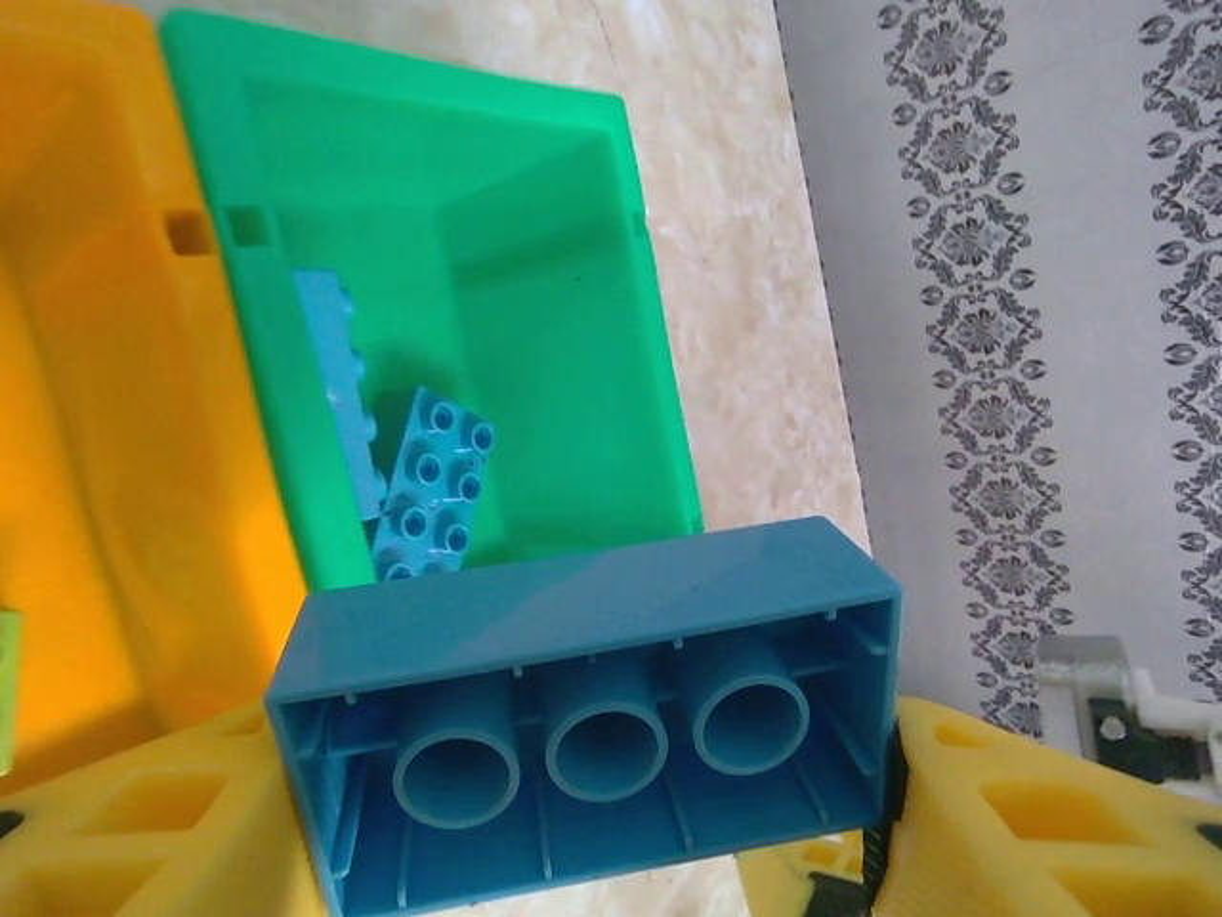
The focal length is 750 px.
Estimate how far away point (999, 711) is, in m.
0.576
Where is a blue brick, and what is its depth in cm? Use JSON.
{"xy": [579, 755], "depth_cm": 8.1}
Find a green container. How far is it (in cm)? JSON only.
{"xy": [468, 199], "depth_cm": 23.6}
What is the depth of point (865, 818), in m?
0.083
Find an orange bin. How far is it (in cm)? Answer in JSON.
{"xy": [149, 574], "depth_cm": 15.7}
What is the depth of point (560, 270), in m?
0.224
